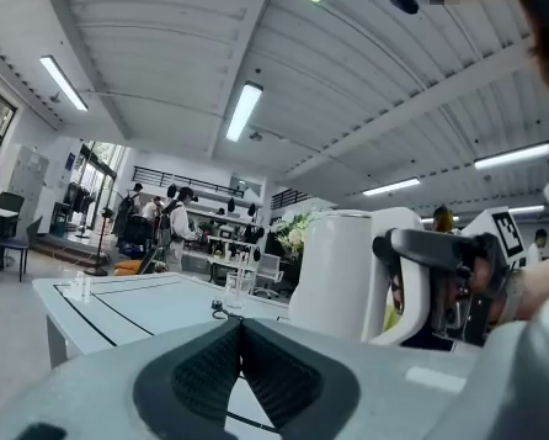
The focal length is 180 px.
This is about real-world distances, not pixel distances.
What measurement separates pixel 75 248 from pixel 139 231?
1.516 metres

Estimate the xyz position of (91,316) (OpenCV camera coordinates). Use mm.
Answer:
(-358, 195, 233)

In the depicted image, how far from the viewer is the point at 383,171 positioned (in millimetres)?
3677

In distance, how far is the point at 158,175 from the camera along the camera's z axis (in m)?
4.398

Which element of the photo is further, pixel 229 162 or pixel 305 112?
pixel 229 162

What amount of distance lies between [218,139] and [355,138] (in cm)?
244.8

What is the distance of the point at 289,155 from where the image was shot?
3.758 m

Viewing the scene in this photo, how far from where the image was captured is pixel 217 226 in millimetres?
3460

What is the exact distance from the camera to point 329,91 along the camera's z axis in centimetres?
204.4

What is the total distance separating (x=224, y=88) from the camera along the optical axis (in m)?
1.881

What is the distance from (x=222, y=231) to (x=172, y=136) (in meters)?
2.233

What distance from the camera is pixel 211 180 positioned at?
4.814 meters

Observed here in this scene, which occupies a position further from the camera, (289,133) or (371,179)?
(371,179)

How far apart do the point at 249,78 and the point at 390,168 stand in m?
3.079

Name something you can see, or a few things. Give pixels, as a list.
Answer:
- kettle (345, 274)

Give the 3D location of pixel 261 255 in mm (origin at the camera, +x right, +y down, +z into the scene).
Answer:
(-256, 738, 3778)

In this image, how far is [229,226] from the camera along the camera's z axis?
3.622 meters

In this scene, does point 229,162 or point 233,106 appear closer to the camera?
point 233,106
